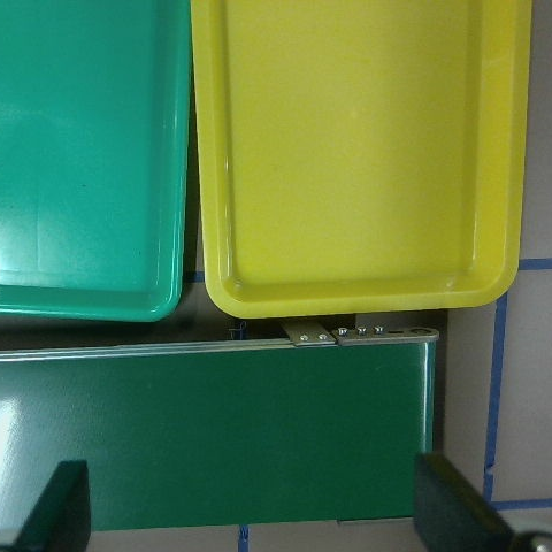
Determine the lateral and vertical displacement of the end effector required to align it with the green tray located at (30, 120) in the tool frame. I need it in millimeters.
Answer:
161mm to the left, 155mm up
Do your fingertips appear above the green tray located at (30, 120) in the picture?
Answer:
no
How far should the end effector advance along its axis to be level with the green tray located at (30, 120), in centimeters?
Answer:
about 30.3cm
